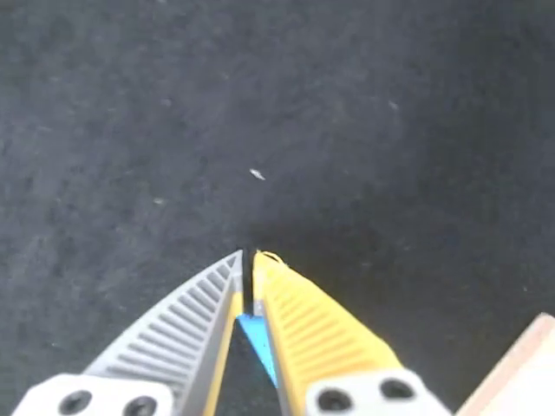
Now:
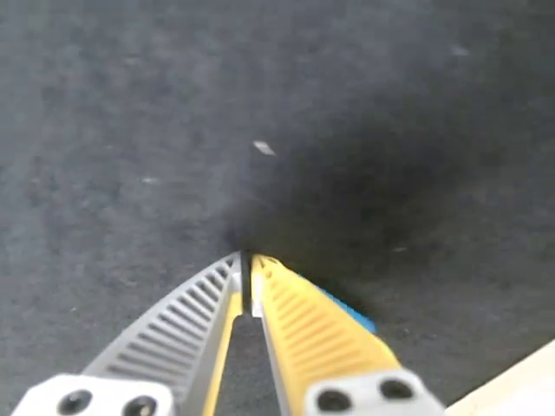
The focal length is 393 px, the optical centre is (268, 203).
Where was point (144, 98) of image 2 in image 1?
[167, 131]
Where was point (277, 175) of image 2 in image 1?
[268, 198]
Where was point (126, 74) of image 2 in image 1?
[155, 112]
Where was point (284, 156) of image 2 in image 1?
[274, 181]
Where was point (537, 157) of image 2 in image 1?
[464, 184]
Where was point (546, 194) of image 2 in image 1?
[478, 216]
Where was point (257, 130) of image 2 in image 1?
[253, 159]
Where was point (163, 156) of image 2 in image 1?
[175, 181]
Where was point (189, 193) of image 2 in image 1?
[193, 216]
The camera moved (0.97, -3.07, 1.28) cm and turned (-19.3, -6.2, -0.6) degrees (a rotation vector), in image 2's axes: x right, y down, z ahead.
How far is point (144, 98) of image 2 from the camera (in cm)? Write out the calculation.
Match in image 1: (167, 131)
Lens distortion: small
Without the rotation = (167, 131) rotated by (19.3, 6.2, 0.6) degrees = (203, -18)
Shift in y = -18 - 98 = -116 px
Pixels from centre = -18 - 203 = -221 px
Depth = (focal length × move down - pixels from centre × move ahead) / shift = (393 × (-3.07) - (-221) × 1.28) / (-116) = (-1206.51 - (-282.88)) / (-116) = -923.63 / (-116) = 8.0 cm
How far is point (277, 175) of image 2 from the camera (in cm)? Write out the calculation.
Match in image 1: (268, 198)
Lens distortion: small
Without the rotation = (268, 198) rotated by (19.3, 6.2, 0.6) degrees = (313, 59)
Shift in y = 59 - 175 = -116 px
Pixels from centre = 59 - 203 = -144 px
Depth = (focal length × move down - pixels from centre × move ahead) / shift = (393 × (-3.07) - (-144) × 1.28) / (-116) = (-1206.51 - (-184.32)) / (-116) = -1022.19 / (-116) = 8.8 cm
